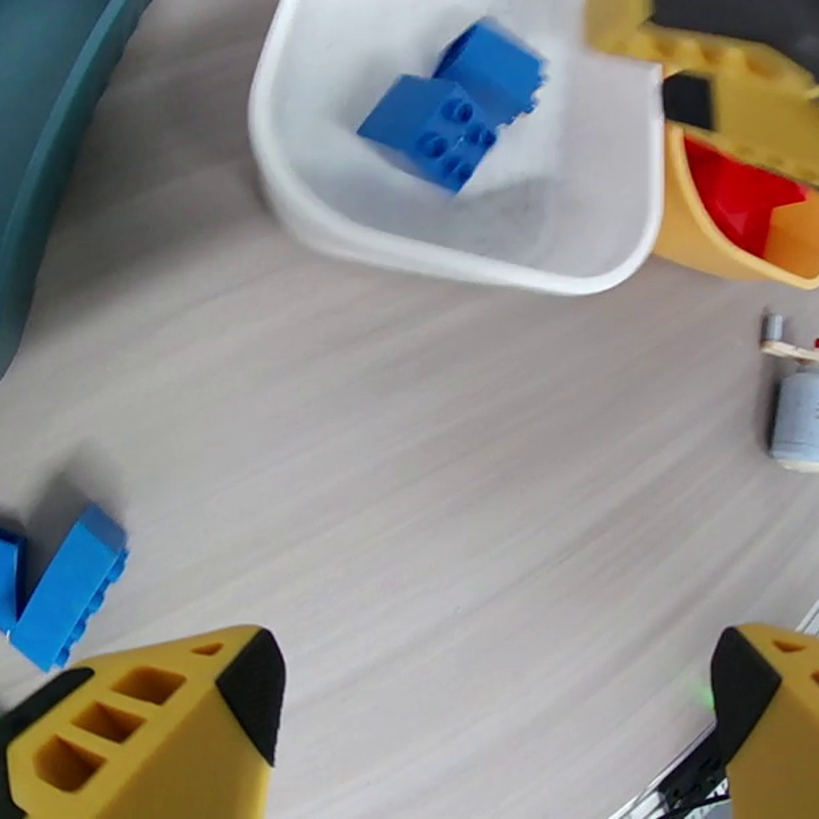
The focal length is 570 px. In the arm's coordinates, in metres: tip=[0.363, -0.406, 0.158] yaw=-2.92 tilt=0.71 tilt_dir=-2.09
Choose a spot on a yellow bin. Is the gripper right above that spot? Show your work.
Yellow bin: pixel (800, 248)
Where the gripper would land: (301, 527)
Gap right in the picture ≈ 0.279 m
Gap up in the picture ≈ 0.148 m
Picture right, in the arm's axes = (cos(yaw), sin(yaw)) = (cos(-2.92), sin(-2.92)) = (-0.976, -0.220)
Picture up, in the arm's axes = (-sin(yaw), cos(yaw)) = (0.220, -0.976)
Move = gap right · picture right + gap up · picture up = 0.279 · (-0.976, -0.220) + 0.148 · (0.220, -0.976) = (-0.240, -0.206) m
Goal = tip + move = (0.363, -0.406) + (-0.240, -0.206) = (0.123, -0.612) m
Distance to move = √((-0.240)² + (-0.206)²) = 0.316 m
Lined up (within 0.02 m)? 0.316 ≥ 0.02, so no
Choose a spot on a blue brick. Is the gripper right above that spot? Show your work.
Blue brick: pixel (426, 120)
Where the gripper would land: (301, 527)
Gap right in the picture ≈ 0.027 m
Gap up in the picture ≈ 0.149 m
Picture right, in the arm's axes = (cos(yaw), sin(yaw)) = (cos(-2.92), sin(-2.92)) = (-0.976, -0.220)
Picture up, in the arm's axes = (-sin(yaw), cos(yaw)) = (0.220, -0.976)
Move = gap right · picture right + gap up · picture up = 0.027 · (-0.976, -0.220) + 0.149 · (0.220, -0.976) = (0.006, -0.151) m
Goal = tip + move = (0.363, -0.406) + (0.006, -0.151) = (0.369, -0.557) m
Distance to move = √(0.006² + (-0.151)²) = 0.151 m
Lined up (within 0.02 m)? 0.151 ≥ 0.02, so no
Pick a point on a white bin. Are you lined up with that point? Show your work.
White bin: pixel (557, 214)
Where the gripper would land: (301, 527)
Gap right in the picture ≈ 0.111 m
Gap up in the picture ≈ 0.138 m
Picture right, in the arm's axes = (cos(yaw), sin(yaw)) = (cos(-2.92), sin(-2.92)) = (-0.976, -0.220)
Picture up, in the arm's axes = (-sin(yaw), cos(yaw)) = (0.220, -0.976)
Move = gap right · picture right + gap up · picture up = 0.111 · (-0.976, -0.220) + 0.138 · (0.220, -0.976) = (-0.078, -0.159) m
Goal = tip + move = (0.363, -0.406) + (-0.078, -0.159) = (0.285, -0.565) m
Distance to move = √((-0.078)² + (-0.159)²) = 0.177 m
Lined up (within 0.02 m)? 0.177 ≥ 0.02, so no
